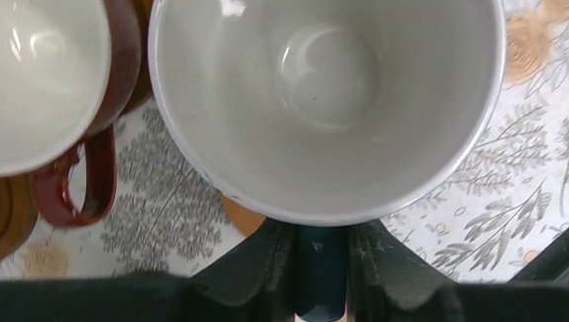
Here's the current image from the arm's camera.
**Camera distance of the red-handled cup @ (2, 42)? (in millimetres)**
Roughly 239 millimetres.

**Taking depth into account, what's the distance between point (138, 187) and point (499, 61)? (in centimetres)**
Roughly 23.8 centimetres.

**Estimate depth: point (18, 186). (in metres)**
Roughly 0.276 metres.

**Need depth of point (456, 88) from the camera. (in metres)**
Roughly 0.106 metres.

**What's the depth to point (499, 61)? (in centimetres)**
Roughly 9.2 centimetres.

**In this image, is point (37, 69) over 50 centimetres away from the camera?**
No.

